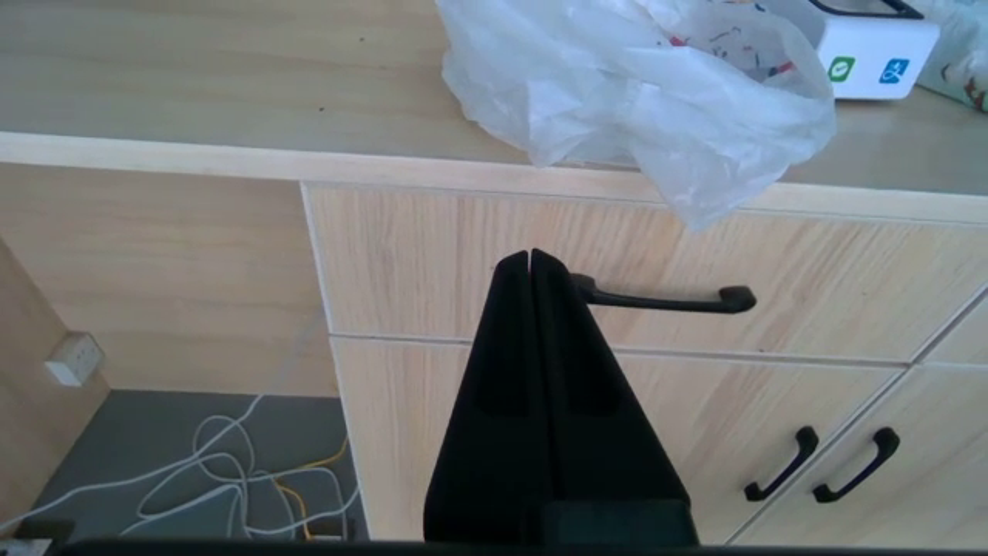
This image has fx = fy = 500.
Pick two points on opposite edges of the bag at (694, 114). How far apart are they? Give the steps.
Actual span ≈ 17.9 cm
Edges: (466, 114), (834, 114)
Span in pixels = 834 − 466 = 368 px
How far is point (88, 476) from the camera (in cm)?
100.7
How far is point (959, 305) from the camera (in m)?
0.344
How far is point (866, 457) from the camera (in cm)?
48.6
